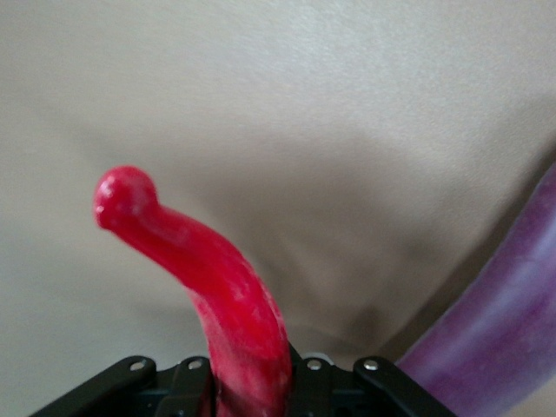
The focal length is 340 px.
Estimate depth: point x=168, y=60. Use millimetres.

It's about 137 mm away.

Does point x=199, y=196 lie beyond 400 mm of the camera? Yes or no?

no

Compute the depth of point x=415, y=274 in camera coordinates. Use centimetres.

15.0 cm from the camera.

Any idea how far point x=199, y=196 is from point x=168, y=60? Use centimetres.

roughly 5.8 cm

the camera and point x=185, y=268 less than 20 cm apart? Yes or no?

yes

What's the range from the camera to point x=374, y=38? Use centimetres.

Maybe 12.7 cm.

